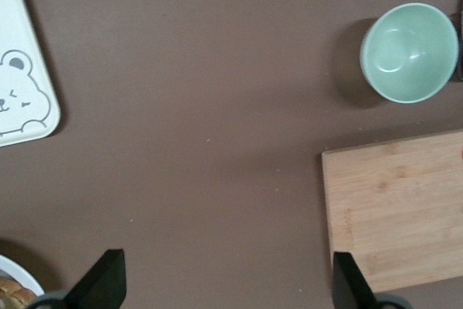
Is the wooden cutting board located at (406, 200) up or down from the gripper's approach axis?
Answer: down
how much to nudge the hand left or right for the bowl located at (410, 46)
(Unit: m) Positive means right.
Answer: 0.217
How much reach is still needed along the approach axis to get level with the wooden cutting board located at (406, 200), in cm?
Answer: 34.0
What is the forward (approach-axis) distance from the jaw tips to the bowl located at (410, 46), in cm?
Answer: 31.1
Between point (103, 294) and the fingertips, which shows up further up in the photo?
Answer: the fingertips
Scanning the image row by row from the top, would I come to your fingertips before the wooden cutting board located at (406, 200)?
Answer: no
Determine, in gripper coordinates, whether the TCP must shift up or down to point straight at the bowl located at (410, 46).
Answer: up
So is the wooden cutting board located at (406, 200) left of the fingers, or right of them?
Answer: right
